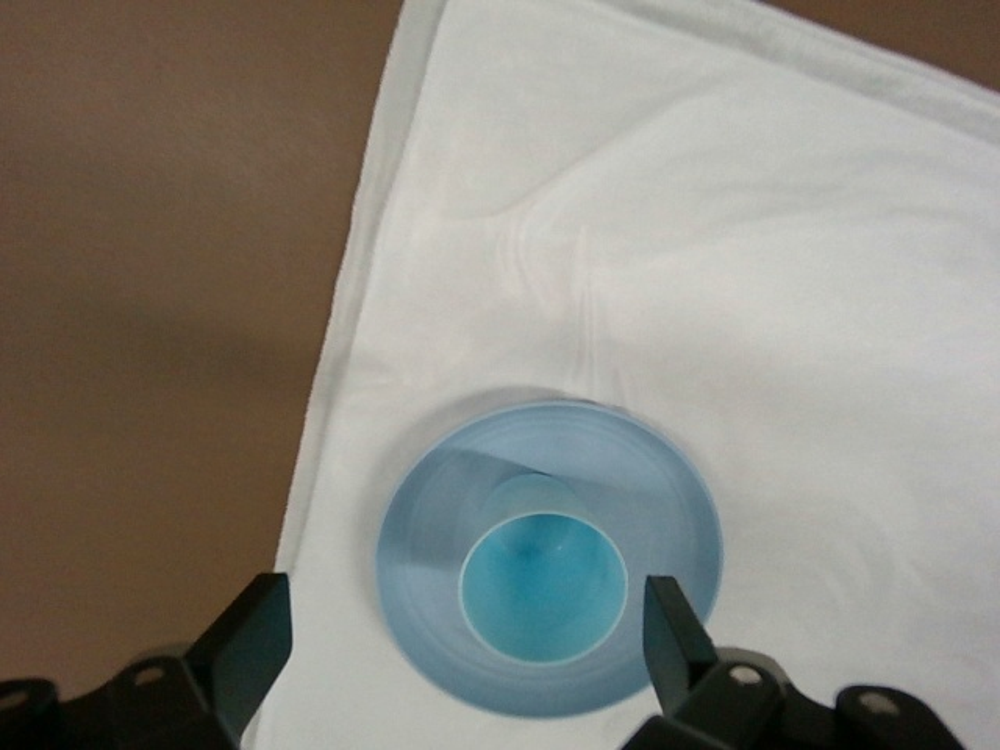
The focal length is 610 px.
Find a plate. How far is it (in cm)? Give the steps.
Pixel: (432, 514)
Endpoints: (436, 683), (656, 434)
Apparent span = √((656 - 436)² + (683 - 434)²) = 332 px
True span ≈ 19.7 cm
Depth = focal length · true span / apparent span = 610 · 19.7 / 332 = 36.2 cm
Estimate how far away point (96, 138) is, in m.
0.304
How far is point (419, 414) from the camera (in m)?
0.340
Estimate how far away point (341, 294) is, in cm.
32.5
